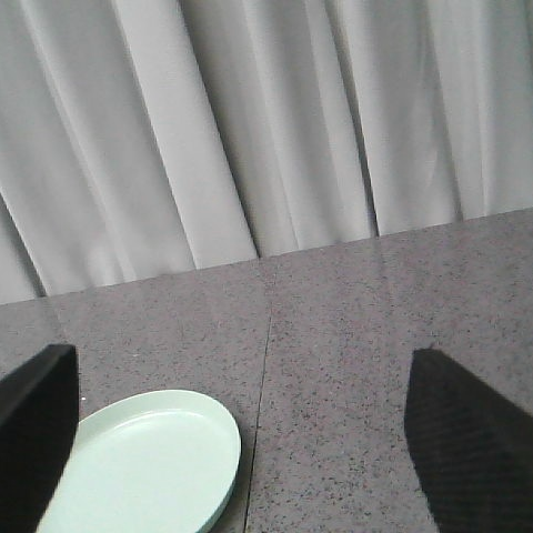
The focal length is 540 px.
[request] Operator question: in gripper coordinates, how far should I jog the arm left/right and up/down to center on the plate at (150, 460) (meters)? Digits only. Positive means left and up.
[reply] [0.079, -0.262]
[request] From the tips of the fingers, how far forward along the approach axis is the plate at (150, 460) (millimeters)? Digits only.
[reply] 267
